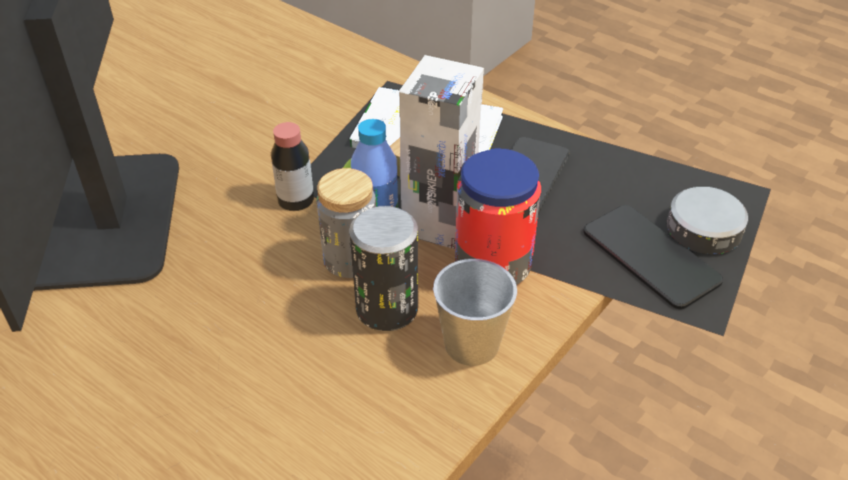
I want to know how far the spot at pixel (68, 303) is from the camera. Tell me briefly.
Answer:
Around 95.1 centimeters.
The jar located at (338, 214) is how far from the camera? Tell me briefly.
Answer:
Roughly 90.9 centimeters from the viewpoint.
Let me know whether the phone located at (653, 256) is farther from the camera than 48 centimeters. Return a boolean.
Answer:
true
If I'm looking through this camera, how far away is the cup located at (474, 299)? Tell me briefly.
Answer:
That's 90.7 centimeters.
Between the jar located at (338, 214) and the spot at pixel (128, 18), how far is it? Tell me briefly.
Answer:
Looks like 67.2 centimeters.
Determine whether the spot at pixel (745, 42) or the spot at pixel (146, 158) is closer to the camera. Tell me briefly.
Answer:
The spot at pixel (146, 158).
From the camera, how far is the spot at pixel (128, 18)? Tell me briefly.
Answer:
137.4 centimeters.
